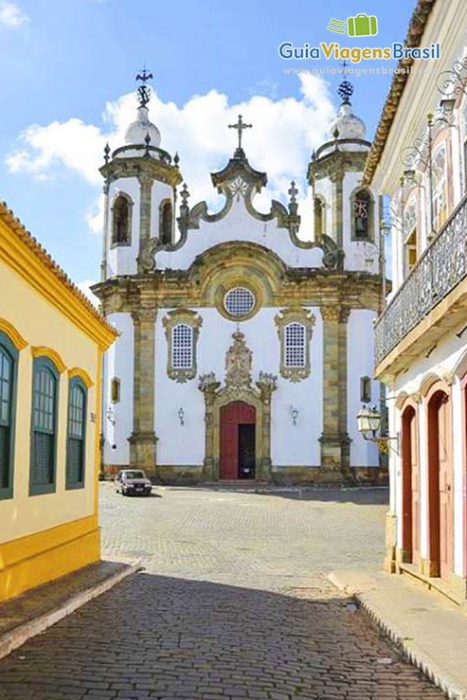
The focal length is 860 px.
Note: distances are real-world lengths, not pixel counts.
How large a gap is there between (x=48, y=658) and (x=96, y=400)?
25.4 ft

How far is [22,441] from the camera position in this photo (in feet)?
32.0

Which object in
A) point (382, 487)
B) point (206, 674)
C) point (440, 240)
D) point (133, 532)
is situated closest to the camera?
point (206, 674)

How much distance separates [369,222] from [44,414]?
97.5ft

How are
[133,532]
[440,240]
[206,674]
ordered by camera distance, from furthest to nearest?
[133,532], [440,240], [206,674]

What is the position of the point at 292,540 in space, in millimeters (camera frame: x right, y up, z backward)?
(1258, -4081, -18321)

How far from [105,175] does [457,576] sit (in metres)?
34.0

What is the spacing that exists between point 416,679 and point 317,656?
1.02 m

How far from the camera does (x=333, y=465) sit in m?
35.2

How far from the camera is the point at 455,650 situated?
23.5ft

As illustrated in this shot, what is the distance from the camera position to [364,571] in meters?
13.3

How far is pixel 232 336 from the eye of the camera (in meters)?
36.5

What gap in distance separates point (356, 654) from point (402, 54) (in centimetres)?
719

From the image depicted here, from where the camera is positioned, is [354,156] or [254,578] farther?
[354,156]

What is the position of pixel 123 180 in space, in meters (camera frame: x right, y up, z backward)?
(-5.07, 7.83, -39.53)

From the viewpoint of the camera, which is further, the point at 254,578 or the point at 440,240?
the point at 254,578

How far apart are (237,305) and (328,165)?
8.08 m

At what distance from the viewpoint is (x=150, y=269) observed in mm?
37378

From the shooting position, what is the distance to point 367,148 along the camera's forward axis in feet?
129

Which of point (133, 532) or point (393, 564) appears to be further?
point (133, 532)

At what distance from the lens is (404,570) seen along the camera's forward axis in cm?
1238

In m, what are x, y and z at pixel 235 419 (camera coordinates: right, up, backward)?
(0.08, -2.94, -36.35)

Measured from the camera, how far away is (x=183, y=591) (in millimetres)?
11009
